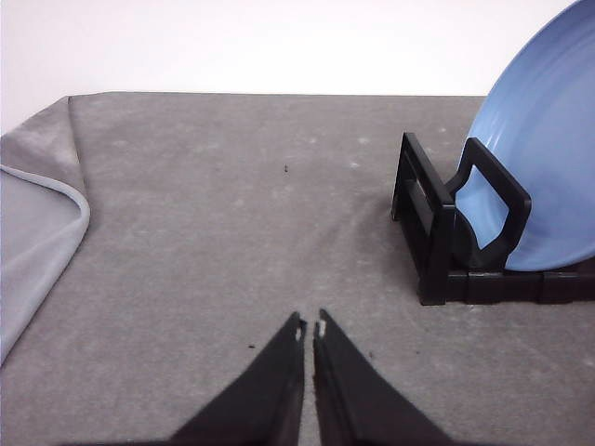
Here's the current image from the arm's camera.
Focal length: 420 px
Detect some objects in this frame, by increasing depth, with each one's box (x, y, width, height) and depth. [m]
1. black dish rack: [391, 133, 204, 172]; 0.277 m
2. blue plate: [456, 0, 139, 271]; 0.340 m
3. gray cloth: [2, 93, 593, 353]; 0.382 m
4. gray cloth: [0, 98, 89, 263]; 0.386 m

